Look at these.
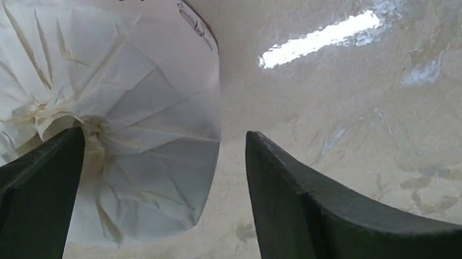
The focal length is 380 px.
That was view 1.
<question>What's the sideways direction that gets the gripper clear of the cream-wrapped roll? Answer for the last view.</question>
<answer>Right.</answer>
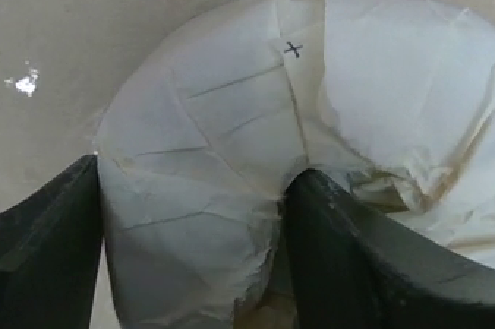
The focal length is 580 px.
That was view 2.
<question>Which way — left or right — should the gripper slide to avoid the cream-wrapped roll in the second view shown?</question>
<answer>Left.</answer>
